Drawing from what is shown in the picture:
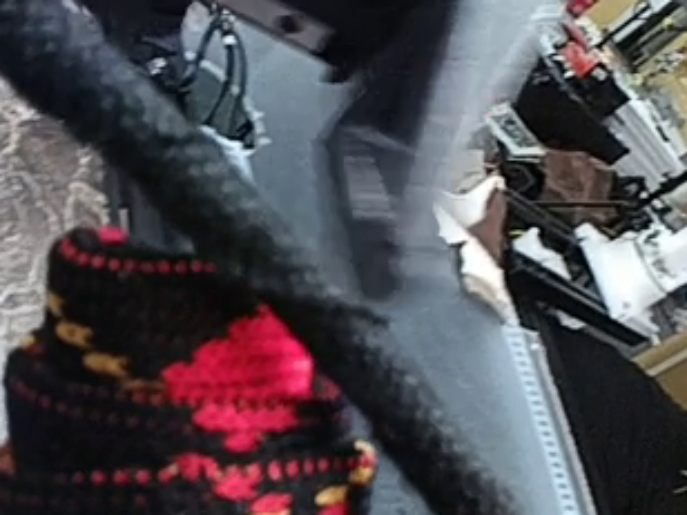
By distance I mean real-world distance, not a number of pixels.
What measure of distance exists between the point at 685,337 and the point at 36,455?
1.35 meters

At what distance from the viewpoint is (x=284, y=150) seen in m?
0.62

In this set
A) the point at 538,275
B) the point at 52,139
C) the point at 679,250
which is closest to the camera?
the point at 52,139

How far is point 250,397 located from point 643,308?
1079 mm

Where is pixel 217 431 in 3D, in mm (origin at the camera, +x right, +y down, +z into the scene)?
(-11, 15, 64)

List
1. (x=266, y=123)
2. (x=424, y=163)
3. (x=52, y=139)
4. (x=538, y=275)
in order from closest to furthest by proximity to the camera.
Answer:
(x=424, y=163)
(x=52, y=139)
(x=266, y=123)
(x=538, y=275)

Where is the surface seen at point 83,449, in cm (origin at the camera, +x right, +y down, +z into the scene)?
(-2.2, 1.6, 6.1)

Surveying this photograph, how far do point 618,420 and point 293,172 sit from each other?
0.59 metres

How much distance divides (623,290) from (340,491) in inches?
41.03

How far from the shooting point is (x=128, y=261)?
6.6cm

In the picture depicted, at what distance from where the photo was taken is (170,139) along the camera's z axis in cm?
6.2

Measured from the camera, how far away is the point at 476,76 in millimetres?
130

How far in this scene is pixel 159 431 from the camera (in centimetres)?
6.2

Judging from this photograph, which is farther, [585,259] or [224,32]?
[585,259]

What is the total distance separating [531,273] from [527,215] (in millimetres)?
131

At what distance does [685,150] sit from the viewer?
350.9cm

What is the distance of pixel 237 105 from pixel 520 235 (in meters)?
0.44

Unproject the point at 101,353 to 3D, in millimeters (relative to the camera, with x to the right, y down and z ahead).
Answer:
(-21, 8, 64)

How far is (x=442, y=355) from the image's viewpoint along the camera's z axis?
0.64 meters

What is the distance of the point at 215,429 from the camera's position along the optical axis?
0.06m

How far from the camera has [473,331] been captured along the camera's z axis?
709 millimetres

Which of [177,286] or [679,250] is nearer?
[177,286]

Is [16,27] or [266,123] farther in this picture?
[266,123]
